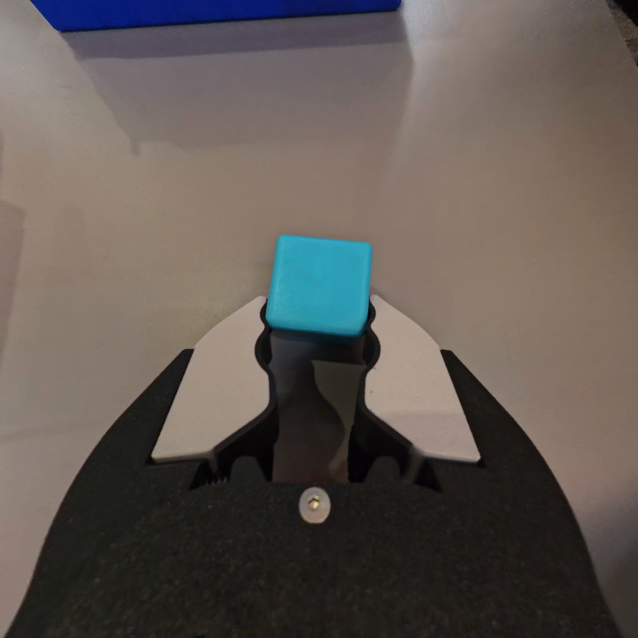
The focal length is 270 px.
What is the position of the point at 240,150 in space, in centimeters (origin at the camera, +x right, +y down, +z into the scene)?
(-5.2, -11.2, 17.8)

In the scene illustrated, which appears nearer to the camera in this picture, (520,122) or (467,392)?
(467,392)

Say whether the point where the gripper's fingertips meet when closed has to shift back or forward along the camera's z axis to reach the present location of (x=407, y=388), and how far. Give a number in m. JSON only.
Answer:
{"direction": "back", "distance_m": 0.066}

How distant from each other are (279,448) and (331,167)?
170 mm

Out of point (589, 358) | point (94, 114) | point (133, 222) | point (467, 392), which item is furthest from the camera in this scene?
point (94, 114)

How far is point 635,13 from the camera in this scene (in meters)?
0.206

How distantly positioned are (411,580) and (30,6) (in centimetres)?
41.3

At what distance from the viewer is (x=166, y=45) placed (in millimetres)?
201

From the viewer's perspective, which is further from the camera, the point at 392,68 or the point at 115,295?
the point at 392,68

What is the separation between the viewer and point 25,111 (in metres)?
0.186

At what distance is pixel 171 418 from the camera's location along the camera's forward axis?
0.069m

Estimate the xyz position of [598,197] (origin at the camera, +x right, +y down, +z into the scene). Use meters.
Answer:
(0.175, -0.076, 0.168)

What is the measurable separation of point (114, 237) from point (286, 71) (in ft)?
0.552

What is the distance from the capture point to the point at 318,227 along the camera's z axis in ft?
0.538

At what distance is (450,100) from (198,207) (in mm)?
188

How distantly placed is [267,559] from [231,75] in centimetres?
26.8

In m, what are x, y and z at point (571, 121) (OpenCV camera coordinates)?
(0.172, -0.135, 0.182)

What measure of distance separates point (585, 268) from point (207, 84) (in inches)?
10.84

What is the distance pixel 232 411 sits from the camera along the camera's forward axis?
0.071 m

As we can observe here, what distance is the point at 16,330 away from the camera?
14.9cm

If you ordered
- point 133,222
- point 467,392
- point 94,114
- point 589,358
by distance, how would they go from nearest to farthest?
1. point 467,392
2. point 589,358
3. point 133,222
4. point 94,114

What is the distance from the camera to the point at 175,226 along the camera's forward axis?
16.4 centimetres

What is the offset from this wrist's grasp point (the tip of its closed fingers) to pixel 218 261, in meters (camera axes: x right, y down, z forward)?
(-0.058, -0.025, 0.015)

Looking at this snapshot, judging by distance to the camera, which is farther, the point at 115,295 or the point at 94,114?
the point at 94,114

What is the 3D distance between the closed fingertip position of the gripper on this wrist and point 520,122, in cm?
19.0

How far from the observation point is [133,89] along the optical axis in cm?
19.1

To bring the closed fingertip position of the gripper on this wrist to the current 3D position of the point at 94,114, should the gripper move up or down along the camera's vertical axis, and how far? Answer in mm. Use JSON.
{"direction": "up", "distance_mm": 132}
